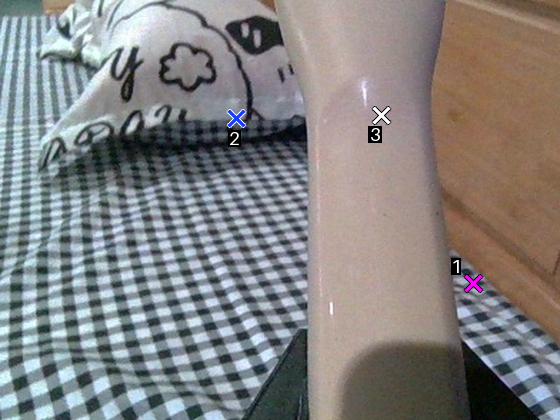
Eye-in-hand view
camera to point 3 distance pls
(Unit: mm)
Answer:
96
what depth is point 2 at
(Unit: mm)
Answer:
751
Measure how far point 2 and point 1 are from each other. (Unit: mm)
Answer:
375
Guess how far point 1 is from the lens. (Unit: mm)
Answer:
541
